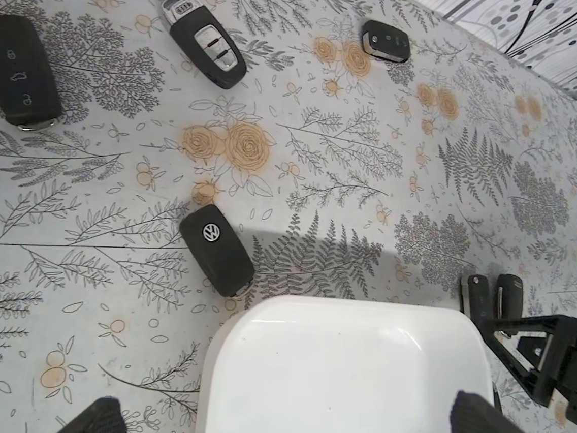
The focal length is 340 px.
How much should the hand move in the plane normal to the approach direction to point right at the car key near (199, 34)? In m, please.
left: 0.066, up: 0.086
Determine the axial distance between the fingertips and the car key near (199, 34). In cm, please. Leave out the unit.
24.8
